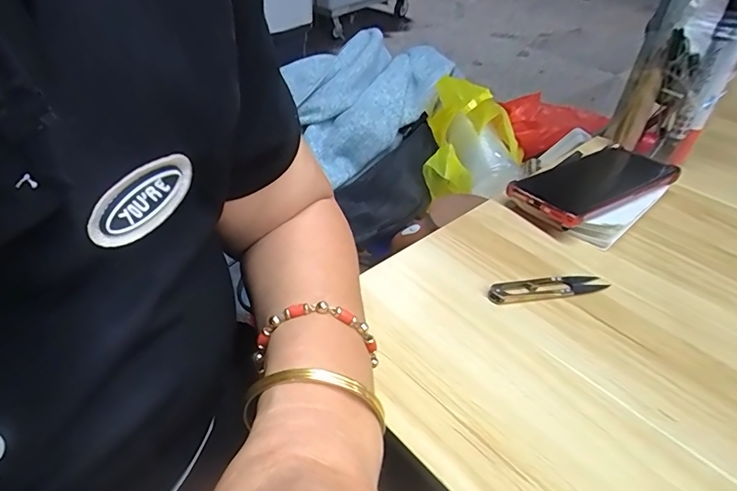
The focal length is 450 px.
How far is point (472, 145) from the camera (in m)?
0.545
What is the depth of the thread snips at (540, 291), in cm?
38.0
